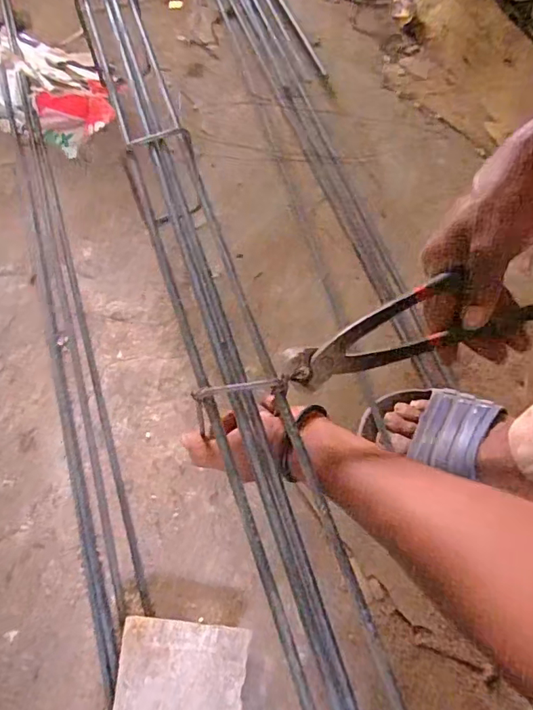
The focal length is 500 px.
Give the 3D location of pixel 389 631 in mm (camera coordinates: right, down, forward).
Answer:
(116, 267, 489)

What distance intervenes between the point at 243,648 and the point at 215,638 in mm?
28

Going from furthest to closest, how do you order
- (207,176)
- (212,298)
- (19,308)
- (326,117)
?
(326,117) > (207,176) > (19,308) > (212,298)

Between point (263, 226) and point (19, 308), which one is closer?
point (19, 308)

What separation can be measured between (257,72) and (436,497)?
2.364 ft

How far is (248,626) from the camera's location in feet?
1.574

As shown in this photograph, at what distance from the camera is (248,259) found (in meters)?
0.657

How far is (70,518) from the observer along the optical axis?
0.497m

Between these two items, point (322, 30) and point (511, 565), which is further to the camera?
point (322, 30)

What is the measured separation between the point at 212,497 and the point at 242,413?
0.208 m

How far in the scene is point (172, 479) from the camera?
0.528 meters

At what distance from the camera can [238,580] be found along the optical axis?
496mm

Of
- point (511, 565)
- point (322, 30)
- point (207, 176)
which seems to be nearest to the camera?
point (511, 565)

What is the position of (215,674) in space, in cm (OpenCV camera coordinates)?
(-4.7, 28.4, 43.7)

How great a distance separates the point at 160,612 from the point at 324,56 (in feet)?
2.780

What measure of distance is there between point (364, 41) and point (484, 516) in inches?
33.40

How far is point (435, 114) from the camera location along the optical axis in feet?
2.598

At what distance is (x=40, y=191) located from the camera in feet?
2.178

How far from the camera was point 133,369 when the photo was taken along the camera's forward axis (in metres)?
0.577

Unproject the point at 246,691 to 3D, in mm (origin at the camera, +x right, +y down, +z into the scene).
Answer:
(-20, 313, 459)

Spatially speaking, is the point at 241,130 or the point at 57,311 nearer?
the point at 57,311

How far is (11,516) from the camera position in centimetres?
49.7

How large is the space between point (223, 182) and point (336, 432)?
0.431m
